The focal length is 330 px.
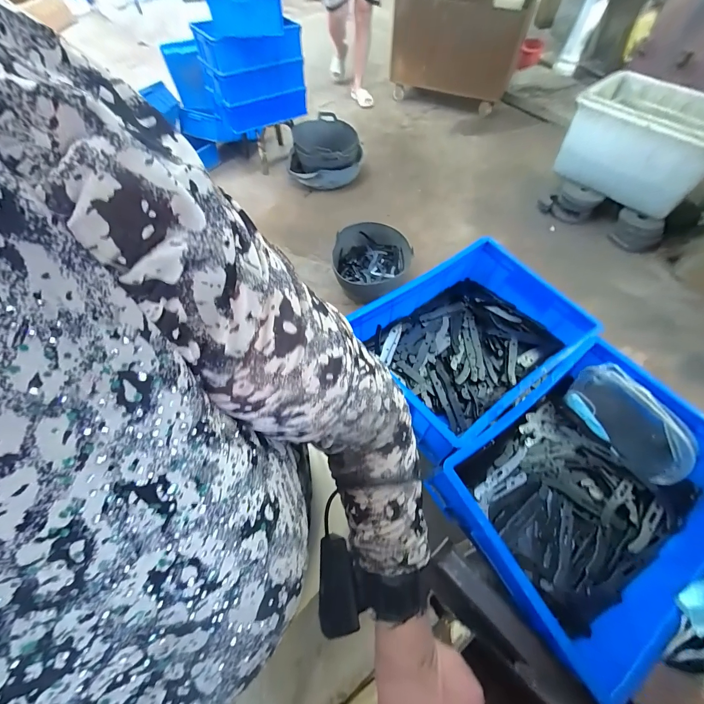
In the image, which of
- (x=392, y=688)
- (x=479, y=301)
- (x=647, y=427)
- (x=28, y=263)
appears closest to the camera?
(x=28, y=263)

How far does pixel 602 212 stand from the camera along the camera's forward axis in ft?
5.98

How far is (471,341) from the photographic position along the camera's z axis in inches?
27.62

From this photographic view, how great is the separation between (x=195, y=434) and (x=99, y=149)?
104mm

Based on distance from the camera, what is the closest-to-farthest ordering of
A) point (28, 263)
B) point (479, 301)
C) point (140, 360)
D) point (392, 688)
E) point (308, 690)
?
point (28, 263), point (140, 360), point (392, 688), point (308, 690), point (479, 301)

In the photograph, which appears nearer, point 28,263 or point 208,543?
point 28,263

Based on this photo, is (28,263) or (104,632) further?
(104,632)

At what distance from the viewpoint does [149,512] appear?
135 millimetres

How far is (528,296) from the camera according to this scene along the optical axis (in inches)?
27.75

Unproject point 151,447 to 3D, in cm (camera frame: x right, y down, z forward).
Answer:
(-7.8, 3.7, 12.9)

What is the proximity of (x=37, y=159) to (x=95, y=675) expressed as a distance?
0.19 meters

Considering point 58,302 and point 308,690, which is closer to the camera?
point 58,302

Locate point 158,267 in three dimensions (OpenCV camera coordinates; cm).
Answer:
(-6.6, -2.9, 11.3)

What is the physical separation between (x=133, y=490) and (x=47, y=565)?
0.04m

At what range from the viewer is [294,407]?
19.6 centimetres

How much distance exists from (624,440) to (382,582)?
21.72 inches

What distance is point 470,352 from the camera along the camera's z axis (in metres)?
0.69

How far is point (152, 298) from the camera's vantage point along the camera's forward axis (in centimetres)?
11.6

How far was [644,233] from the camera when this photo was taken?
1743mm

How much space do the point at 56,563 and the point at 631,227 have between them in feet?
8.02

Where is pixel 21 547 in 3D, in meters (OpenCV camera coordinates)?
(-0.114, 0.068, 0.115)

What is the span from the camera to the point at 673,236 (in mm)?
1647

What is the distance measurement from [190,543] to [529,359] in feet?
2.22
